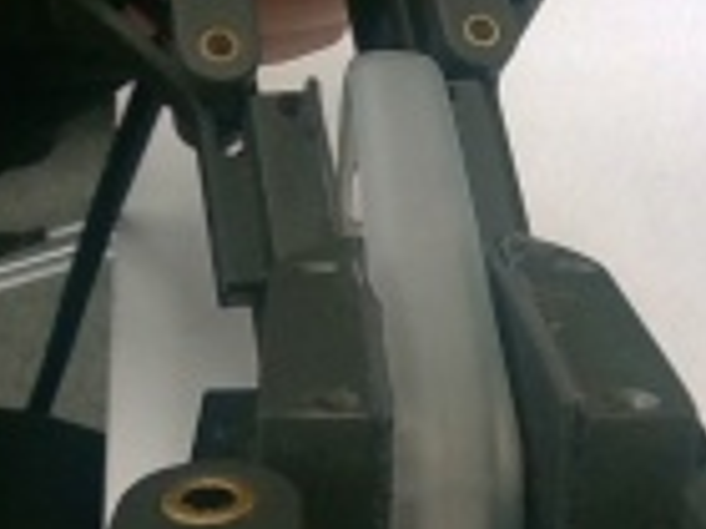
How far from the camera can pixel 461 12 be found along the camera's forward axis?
0.152 metres

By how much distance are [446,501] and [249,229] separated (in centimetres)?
6.0

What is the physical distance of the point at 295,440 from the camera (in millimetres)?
78

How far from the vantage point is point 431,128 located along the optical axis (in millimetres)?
127

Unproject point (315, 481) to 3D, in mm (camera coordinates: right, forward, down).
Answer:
(-3, 78, 16)

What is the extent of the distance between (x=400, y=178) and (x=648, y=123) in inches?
10.22

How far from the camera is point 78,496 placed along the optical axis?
0.363 m

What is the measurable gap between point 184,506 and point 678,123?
1.021ft

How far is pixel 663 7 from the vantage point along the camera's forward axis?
39.9cm

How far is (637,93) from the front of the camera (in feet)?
1.221

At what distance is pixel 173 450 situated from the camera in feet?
1.061

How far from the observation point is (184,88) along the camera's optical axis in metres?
0.140

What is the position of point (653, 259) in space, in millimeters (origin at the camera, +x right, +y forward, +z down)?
(88, 322, -1)

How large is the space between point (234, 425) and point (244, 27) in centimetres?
6.4

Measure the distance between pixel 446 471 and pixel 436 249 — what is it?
0.087 ft

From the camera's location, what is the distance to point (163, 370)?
0.347 meters

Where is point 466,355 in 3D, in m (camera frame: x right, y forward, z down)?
(0.010, 0.095, 0.008)

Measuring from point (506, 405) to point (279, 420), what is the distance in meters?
0.022
